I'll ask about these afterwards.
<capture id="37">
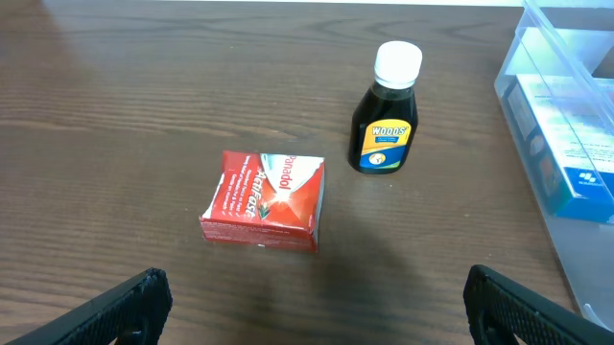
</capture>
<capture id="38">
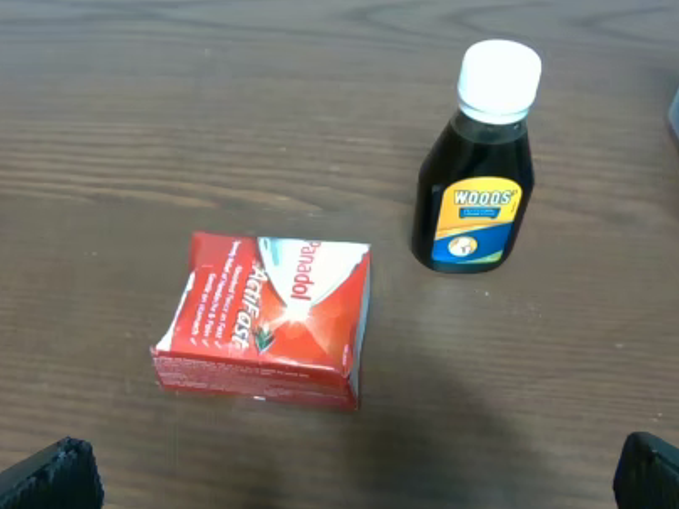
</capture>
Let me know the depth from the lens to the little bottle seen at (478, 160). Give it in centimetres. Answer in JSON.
{"result_cm": 23.0}

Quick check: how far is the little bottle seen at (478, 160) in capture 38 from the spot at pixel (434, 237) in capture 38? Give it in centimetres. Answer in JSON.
{"result_cm": 4.9}

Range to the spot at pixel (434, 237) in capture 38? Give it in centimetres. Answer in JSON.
{"result_cm": 26.5}

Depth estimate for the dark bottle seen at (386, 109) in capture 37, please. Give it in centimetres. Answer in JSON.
{"result_cm": 23.0}

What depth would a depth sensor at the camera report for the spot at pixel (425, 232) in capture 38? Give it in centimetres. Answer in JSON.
{"result_cm": 26.9}

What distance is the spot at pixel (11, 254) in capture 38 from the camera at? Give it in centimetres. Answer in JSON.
{"result_cm": 29.7}

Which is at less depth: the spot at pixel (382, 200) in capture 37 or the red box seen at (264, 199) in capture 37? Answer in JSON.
{"result": "red box seen at (264, 199) in capture 37"}

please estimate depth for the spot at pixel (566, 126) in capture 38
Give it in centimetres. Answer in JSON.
{"result_cm": 36.9}

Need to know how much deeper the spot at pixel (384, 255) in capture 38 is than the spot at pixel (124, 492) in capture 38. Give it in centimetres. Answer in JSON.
{"result_cm": 8.2}

